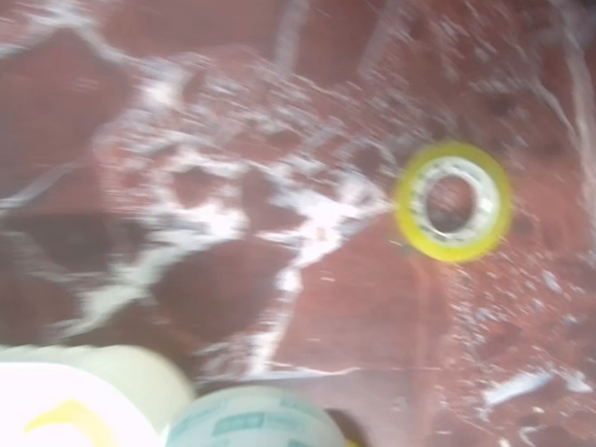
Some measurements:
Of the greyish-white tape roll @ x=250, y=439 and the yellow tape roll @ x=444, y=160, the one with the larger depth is the yellow tape roll.
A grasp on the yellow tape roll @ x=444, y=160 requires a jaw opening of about 2.0 in.
